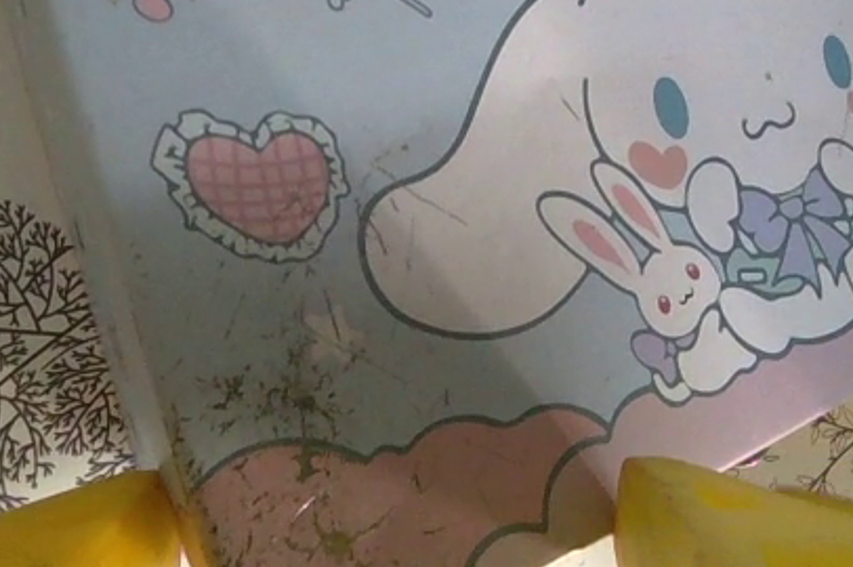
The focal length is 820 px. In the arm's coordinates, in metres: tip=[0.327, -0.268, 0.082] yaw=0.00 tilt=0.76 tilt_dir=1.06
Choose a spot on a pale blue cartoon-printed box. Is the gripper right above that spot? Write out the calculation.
Pale blue cartoon-printed box: at (538, 99)
Spot straight below the gripper: (397, 506)
Error right in the image ≈ 0.015 m
Error up in the image ≈ 0.047 m
Image right, in the arm's axes = (cos(yaw), sin(yaw)) = (cos(0.00), sin(0.00)) = (1.000, 0.000)
Image up, in the arm's axes = (-sin(yaw), cos(yaw)) = (0.000, 1.000)
Move = error right · image right + error up · image up = 0.015 · (1.000, 0.000) + 0.047 · (0.000, 1.000) = (0.015, 0.047) m
New position = tip + move = (0.327, -0.268) + (0.015, 0.047) = (0.342, -0.221) m
Length of the move = √(0.015² + 0.047²) = 0.049 m
Lined up (within 0.02 m)? 0.049 ≥ 0.02, so no
